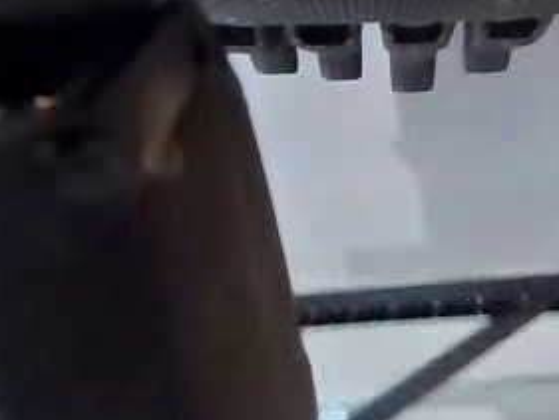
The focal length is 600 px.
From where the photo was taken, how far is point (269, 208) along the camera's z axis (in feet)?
0.237

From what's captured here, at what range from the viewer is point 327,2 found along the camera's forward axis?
7.8 centimetres

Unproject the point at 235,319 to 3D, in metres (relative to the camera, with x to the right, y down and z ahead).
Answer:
(-0.004, 0.011, 0.064)

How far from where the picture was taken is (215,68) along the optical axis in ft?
0.201

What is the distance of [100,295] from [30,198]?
0.010 metres

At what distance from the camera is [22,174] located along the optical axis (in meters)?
0.047

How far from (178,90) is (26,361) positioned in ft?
0.083

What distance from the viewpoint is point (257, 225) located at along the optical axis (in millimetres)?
68

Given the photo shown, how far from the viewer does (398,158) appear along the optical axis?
746 millimetres

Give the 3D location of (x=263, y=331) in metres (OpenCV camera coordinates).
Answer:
(-0.002, 0.013, 0.068)

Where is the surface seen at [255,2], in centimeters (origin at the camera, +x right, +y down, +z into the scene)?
(-0.3, -2.8, 7.9)

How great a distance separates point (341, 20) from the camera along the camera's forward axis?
0.090 m

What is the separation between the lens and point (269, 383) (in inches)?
2.72

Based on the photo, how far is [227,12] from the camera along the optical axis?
8.3 centimetres
